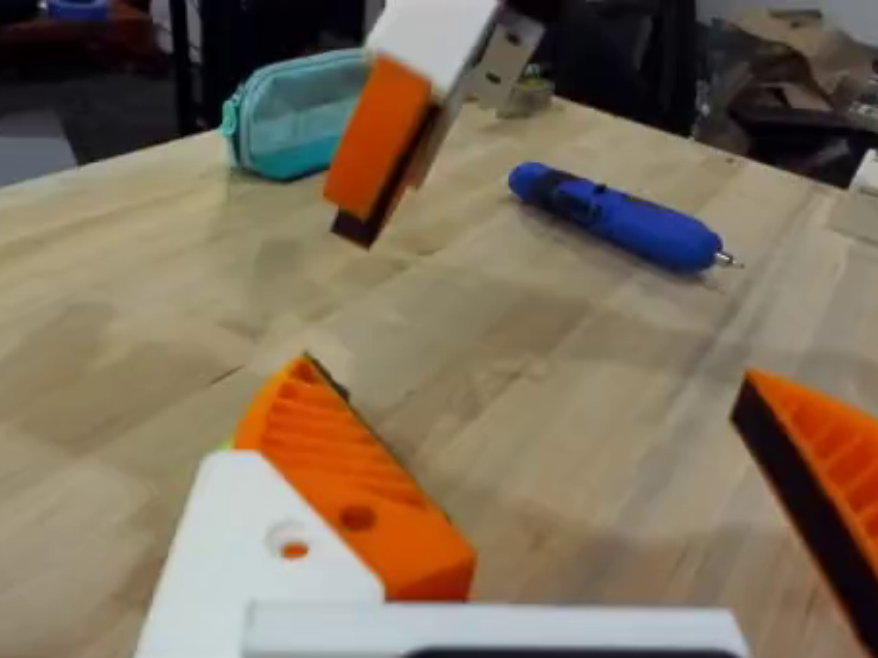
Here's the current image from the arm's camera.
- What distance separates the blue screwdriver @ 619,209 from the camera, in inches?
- It's 24.3 inches away.
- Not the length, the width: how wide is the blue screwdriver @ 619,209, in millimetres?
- Best guess: 45 millimetres.
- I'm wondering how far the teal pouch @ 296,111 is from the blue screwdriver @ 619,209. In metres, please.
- The distance is about 0.310 metres.
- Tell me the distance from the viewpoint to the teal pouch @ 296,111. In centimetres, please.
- 65.9 centimetres.
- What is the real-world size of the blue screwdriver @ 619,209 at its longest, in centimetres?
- That's around 21.1 centimetres.
